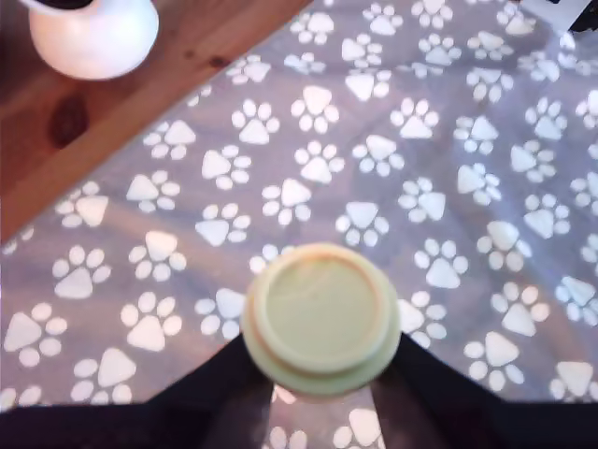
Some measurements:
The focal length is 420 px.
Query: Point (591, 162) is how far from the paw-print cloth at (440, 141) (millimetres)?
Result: ~111 millimeters
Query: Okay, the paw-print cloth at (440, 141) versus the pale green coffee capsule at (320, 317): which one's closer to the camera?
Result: the pale green coffee capsule
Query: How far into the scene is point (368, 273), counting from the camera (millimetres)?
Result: ~88 millimeters
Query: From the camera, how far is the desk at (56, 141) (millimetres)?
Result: ~276 millimeters
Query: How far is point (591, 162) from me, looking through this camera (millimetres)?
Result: ~305 millimeters
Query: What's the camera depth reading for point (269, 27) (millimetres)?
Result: ~331 millimeters
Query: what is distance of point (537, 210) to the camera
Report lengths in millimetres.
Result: ~286 millimeters
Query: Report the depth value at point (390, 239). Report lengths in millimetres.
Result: ~268 millimeters
